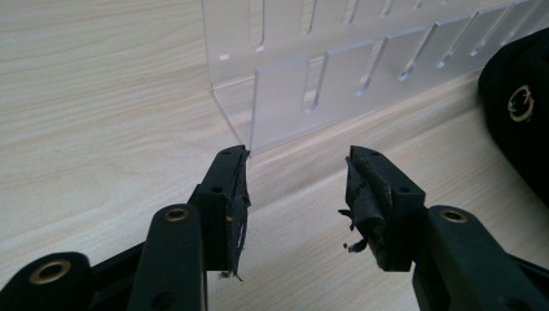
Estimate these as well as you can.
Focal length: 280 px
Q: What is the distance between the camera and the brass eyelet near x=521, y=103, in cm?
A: 19.4
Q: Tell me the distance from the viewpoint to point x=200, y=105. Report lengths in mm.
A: 201
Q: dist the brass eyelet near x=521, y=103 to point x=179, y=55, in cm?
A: 25.5
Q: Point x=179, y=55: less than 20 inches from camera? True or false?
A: True
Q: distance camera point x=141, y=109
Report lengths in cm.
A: 19.3
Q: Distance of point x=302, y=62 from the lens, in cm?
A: 13.3
